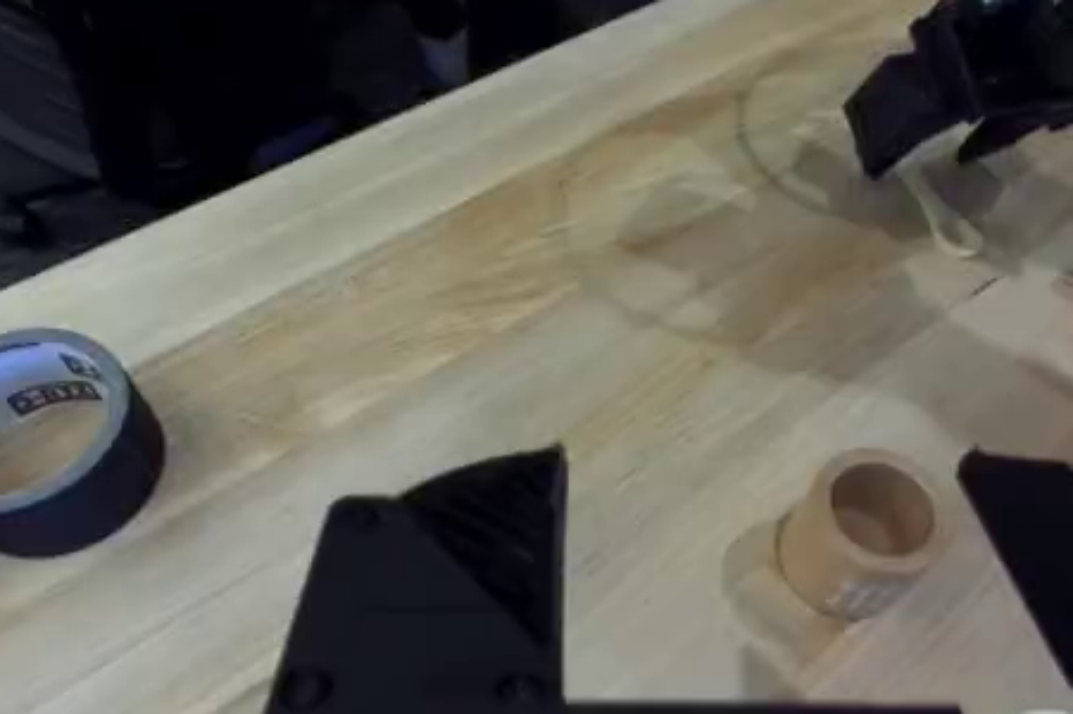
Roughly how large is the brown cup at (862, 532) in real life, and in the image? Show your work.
Real size ~ 7.6 cm
Edges: (799, 595), (921, 474)
Apparent size = sqrt((921 - 799)**2 + (595 - 474)**2) = 172 px
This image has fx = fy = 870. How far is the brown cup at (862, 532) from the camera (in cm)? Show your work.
Distance from the camera = focal length * real size / apparent size = 870 * 7.6 / 172 = 38.4 cm
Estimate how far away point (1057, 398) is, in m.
0.465
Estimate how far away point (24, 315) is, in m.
0.457
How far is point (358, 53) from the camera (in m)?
1.813
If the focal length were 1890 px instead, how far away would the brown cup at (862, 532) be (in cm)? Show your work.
Distance from the camera = focal length * real size / apparent size = 1890 * 7.6 / 172 = 83.5 cm
